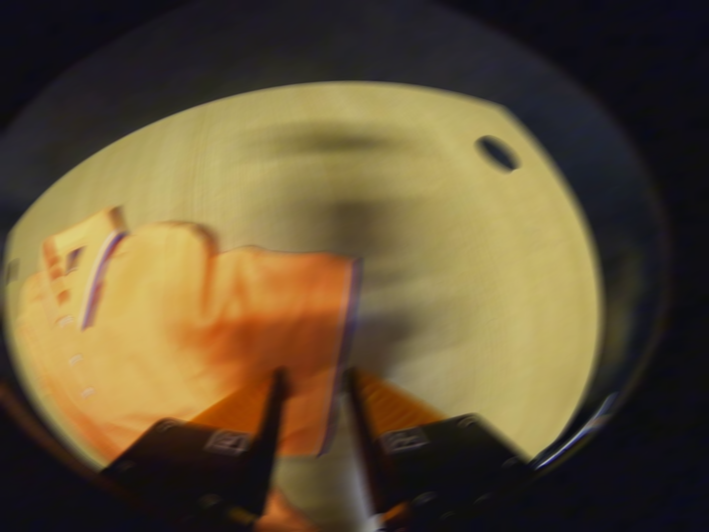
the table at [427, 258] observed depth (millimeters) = 159
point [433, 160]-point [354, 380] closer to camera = point [354, 380]
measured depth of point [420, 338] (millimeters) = 147
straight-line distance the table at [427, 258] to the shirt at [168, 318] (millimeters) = 179
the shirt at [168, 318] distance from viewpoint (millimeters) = 113
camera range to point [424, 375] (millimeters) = 142
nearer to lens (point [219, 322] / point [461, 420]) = point [461, 420]
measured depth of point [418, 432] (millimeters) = 65
